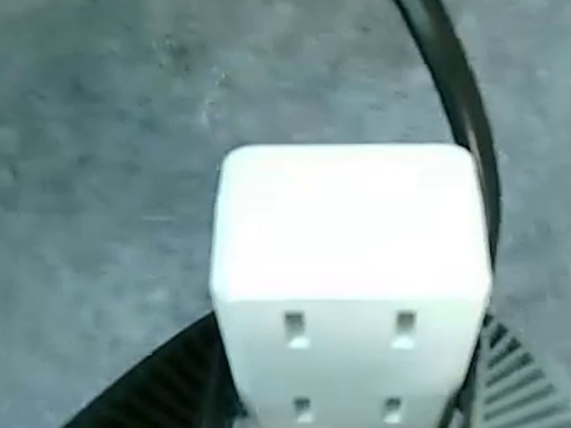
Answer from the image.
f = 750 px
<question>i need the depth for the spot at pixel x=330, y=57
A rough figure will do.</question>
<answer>From where the picture was taken, the spot at pixel x=330, y=57 is about 16 cm away.</answer>
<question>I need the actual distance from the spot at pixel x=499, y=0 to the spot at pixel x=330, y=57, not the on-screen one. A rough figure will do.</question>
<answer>The actual distance between the spot at pixel x=499, y=0 and the spot at pixel x=330, y=57 is close to 4 cm.</answer>
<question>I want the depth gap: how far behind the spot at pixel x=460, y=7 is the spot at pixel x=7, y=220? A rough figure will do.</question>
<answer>Subtracting the depth of the spot at pixel x=460, y=7 from that of the spot at pixel x=7, y=220 gives 3 cm.</answer>
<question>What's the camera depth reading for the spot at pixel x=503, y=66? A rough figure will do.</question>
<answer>The camera is separated from the spot at pixel x=503, y=66 by 16 cm.</answer>
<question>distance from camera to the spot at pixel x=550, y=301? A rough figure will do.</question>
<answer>Along the camera's viewing axis, the spot at pixel x=550, y=301 is 18 cm out.</answer>
